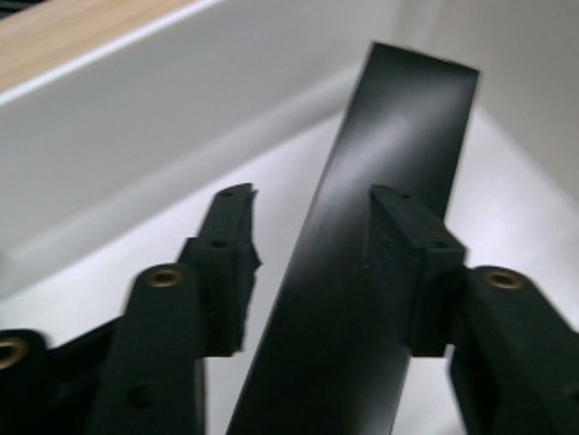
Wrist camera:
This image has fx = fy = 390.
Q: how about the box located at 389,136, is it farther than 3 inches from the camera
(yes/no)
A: Yes.
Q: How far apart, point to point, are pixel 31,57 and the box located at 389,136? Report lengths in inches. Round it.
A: 9
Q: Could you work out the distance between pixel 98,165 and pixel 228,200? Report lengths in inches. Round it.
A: 5
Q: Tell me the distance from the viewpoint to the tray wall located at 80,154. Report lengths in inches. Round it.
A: 7
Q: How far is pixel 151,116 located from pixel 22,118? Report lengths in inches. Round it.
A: 2
